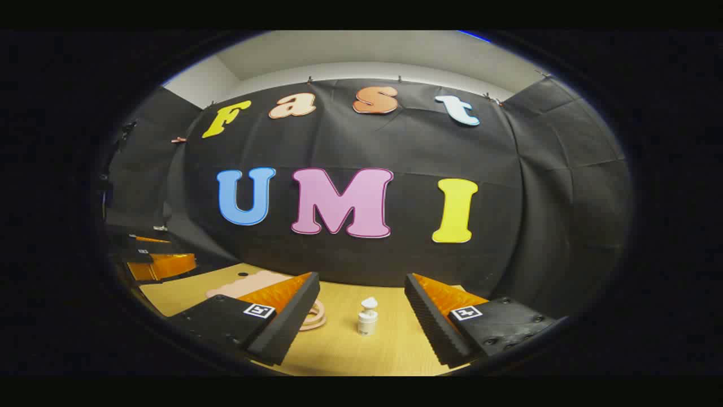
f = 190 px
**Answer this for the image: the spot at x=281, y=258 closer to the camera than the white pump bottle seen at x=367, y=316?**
no

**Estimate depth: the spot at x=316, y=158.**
about 61.9 cm

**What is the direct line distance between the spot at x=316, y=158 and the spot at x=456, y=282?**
about 78.2 cm

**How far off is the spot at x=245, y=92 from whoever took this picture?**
about 63.8 cm

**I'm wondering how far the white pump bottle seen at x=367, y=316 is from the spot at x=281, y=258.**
about 48.0 cm

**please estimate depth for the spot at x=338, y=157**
about 61.4 cm

